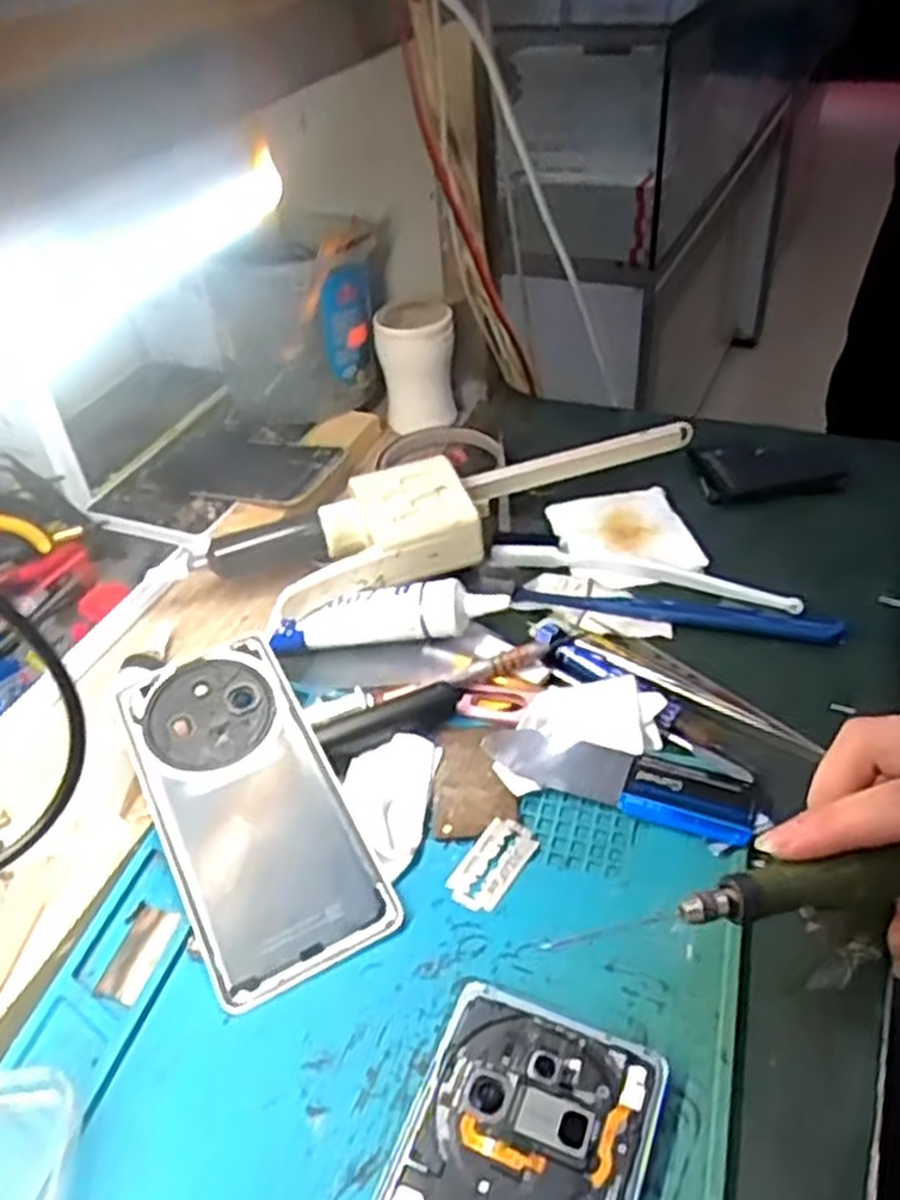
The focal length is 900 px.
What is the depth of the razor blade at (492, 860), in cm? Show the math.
Edge pixels: (522, 825), (461, 906)
Actual size ≈ 4.2 cm
Size in the image = √((522 − 461)² + (906 − 825)²) = 101 px
Distance = focal length × actual size / size in the image = 900 × 4.2 / 101 = 37.4 cm
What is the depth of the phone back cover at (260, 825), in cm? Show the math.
Edge pixels: (134, 665), (294, 987)
Actual size ≈ 15.5 cm
Size in the image = √((294 − 134)² + (987 − 665)²) = 360 px
Distance = focal length × actual size / size in the image = 900 × 15.5 / 360 = 38.8 cm
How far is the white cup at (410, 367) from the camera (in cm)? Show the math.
Edge pixels: (409, 299), (421, 431)
Actual size ≈ 9.3 cm
Size in the image = √((421 − 409)² + (431 − 299)²) = 133 px
Distance = focal length × actual size / size in the image = 900 × 9.3 / 133 = 62.9 cm
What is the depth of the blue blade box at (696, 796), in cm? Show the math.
Edge pixels: (626, 781), (755, 821)
Actual size ≈ 5.8 cm
Size in the image = √((755 − 626)² + (821 − 781)²) = 135 px
Distance = focal length × actual size / size in the image = 900 × 5.8 / 135 = 38.7 cm
